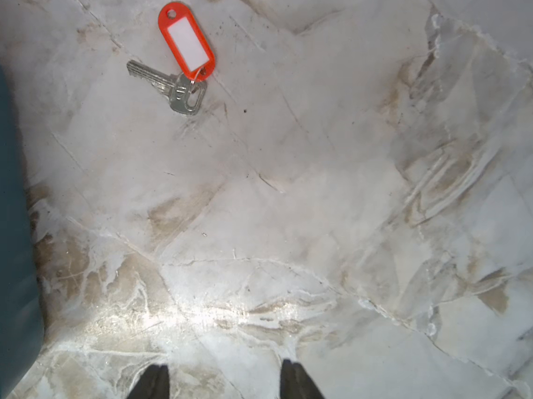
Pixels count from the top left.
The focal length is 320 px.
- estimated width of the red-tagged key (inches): 0.9
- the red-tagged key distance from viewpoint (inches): 7.9
